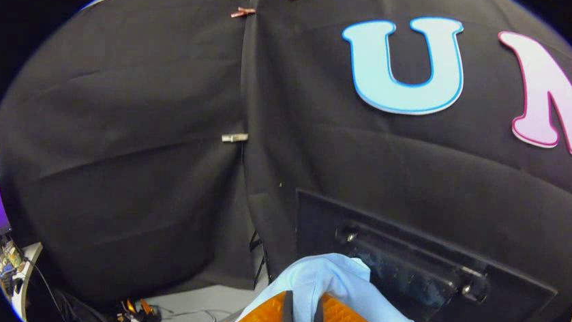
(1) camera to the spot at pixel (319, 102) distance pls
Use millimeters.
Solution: 662
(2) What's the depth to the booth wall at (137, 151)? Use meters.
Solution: 0.683
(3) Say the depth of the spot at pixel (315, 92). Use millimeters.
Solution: 664
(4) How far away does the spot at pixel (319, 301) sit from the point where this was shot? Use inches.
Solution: 4.0
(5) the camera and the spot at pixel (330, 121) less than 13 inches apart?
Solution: No.
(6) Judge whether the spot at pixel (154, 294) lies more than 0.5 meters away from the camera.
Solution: Yes.
